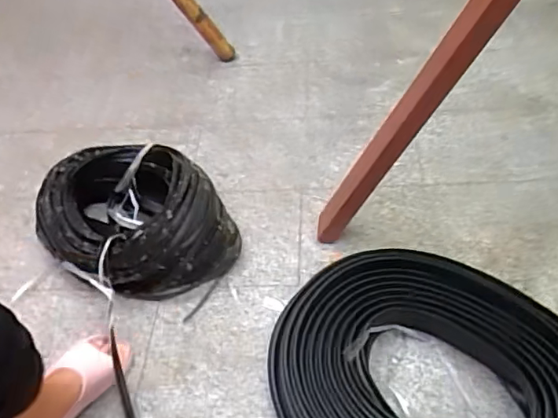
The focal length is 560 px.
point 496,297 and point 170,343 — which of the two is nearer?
point 496,297

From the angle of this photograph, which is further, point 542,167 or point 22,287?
point 542,167

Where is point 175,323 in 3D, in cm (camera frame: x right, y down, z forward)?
(-21.1, 23.3, 113.3)

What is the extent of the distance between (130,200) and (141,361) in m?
0.392

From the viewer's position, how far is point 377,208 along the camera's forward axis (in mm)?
1307

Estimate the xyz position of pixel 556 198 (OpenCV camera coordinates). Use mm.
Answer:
(646, -25, 1292)

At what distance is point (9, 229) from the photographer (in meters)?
1.396

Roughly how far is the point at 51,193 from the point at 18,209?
27.8 centimetres

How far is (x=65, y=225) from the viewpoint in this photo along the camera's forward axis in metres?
1.204

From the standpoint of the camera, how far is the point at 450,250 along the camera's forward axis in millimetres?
1213

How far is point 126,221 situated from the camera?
1.266 m

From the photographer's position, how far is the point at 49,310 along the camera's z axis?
119.3 centimetres

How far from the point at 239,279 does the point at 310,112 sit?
1.972 feet

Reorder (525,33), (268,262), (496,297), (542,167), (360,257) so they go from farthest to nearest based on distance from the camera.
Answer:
(525,33)
(542,167)
(268,262)
(360,257)
(496,297)

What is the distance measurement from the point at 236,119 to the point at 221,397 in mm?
825

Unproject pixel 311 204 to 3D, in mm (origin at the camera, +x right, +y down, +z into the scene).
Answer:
(78, -10, 1330)

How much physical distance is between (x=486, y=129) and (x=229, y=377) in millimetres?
958

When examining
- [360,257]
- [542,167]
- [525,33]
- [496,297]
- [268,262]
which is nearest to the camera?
[496,297]

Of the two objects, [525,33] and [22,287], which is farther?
[525,33]

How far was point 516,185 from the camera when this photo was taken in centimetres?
134.8

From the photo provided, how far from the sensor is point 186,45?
1.847 metres

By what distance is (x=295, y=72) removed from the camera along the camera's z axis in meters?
1.748

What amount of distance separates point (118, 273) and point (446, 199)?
77.3 cm
